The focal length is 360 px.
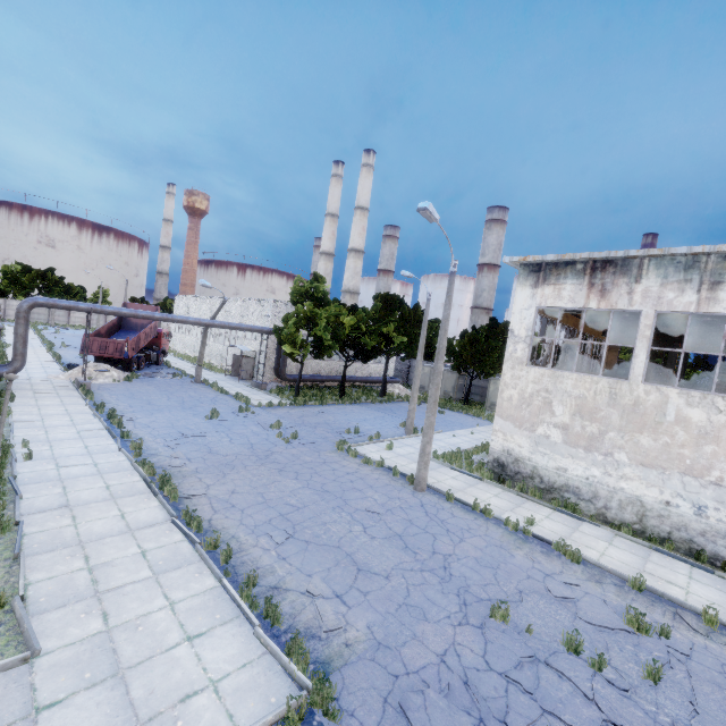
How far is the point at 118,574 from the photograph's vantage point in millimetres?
7609

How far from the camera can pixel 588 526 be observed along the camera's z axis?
1303 cm

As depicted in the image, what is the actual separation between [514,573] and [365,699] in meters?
5.59

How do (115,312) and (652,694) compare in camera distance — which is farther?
(115,312)

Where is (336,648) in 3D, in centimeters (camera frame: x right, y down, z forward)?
(-48, 518, 659)

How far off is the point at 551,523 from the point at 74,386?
27397mm

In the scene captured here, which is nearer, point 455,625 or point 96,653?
point 96,653

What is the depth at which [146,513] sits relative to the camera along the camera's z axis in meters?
9.99

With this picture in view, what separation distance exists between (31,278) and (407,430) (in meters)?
77.0

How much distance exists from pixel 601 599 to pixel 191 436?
1612cm

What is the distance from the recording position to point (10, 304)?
208 feet

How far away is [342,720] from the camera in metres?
5.36

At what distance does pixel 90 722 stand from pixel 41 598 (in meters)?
3.02

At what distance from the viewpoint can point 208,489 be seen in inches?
470

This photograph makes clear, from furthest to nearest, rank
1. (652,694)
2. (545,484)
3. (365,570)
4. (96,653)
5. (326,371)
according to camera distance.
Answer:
(326,371)
(545,484)
(365,570)
(652,694)
(96,653)

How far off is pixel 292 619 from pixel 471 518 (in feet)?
24.3

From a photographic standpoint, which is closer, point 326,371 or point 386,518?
point 386,518

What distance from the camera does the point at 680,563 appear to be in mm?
11422

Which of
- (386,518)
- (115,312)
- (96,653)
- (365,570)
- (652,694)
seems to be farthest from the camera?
(115,312)

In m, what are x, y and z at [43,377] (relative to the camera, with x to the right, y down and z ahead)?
(-21.63, 0.96, 24.59)

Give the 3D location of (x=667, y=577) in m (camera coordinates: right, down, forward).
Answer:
(8.74, 6.17, 10.42)

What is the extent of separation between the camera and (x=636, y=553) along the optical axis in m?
11.7

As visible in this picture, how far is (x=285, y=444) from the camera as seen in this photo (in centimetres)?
1766
